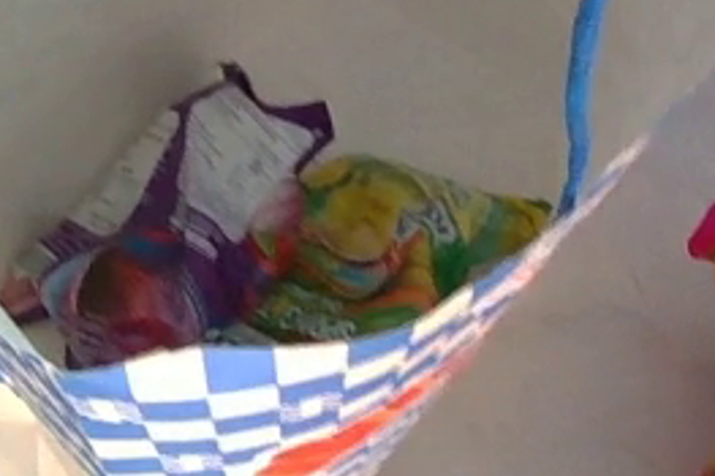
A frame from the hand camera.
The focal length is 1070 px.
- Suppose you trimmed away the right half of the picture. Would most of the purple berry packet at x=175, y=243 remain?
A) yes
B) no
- A)
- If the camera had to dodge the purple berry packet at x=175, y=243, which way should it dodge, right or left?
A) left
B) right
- B)
